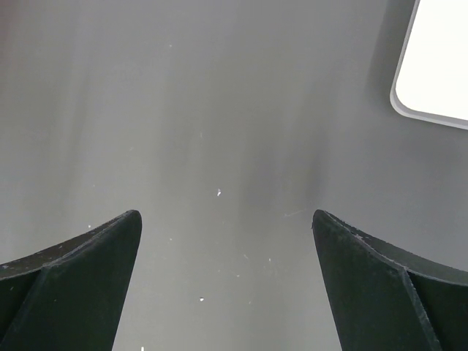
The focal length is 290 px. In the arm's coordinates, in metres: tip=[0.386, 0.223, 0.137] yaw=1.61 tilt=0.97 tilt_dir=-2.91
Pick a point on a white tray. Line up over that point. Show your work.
White tray: pixel (439, 66)
Where the gripper would land: (263, 209)
Offset right in the image ~ 0.132 m
Offset up in the image ~ 0.104 m
Image right, in the arm's axes = (cos(yaw), sin(yaw)) = (cos(1.61), sin(1.61)) = (-0.039, 0.999)
Image up, in the arm's axes = (-sin(yaw), cos(yaw)) = (-0.999, -0.039)
Move = offset right * image right + offset up * image up = 0.132 * (-0.039, 0.999) + 0.104 * (-0.999, -0.039) = (-0.109, 0.128) m
New position = tip + move = (0.386, 0.223) + (-0.109, 0.128) = (0.277, 0.351) m
Length of the move = sqrt((-0.109)**2 + 0.128**2) = 0.168 m
Lined up to begin with (within 0.02 m)? 0.168 >= 0.02, so no
